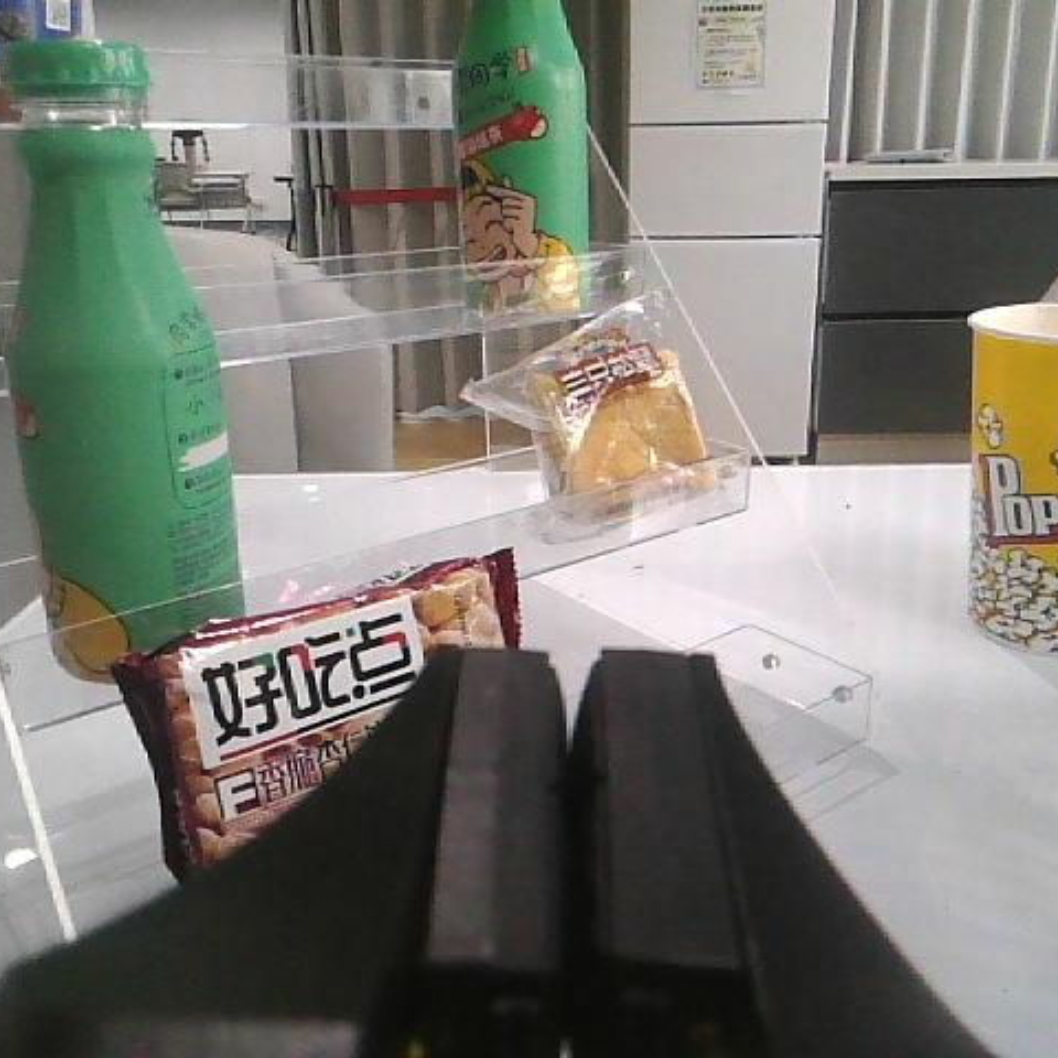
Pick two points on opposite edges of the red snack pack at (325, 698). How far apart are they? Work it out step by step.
Real span ≈ 13.4 cm
Endpoints: (152, 767), (519, 622)
Span in the image = √((519 − 152)² + (767 − 622)²) = 395 px
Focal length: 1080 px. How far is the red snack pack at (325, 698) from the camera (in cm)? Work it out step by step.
Distance from the camera = focal length × real span ÷ span in the image = 1080 × 13.4 ÷ 395 = 36.6 cm
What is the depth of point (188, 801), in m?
0.330
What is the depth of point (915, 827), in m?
0.448
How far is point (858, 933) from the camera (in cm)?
7.5
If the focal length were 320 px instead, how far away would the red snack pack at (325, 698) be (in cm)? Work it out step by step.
Distance from the camera = focal length × real span ÷ span in the image = 320 × 13.4 ÷ 395 = 10.9 cm
